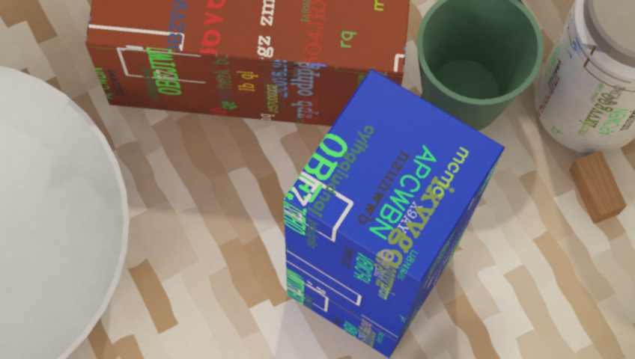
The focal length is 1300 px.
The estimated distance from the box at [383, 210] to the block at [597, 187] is 23.2 centimeters.
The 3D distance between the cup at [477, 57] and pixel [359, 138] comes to 23.3 centimeters.
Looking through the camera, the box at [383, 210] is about 55.2 centimeters away.
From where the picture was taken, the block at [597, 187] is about 74.2 centimeters away.
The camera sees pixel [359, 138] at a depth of 56.1 centimeters.
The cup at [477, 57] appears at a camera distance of 77.4 centimeters.
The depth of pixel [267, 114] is 76.1 centimeters.
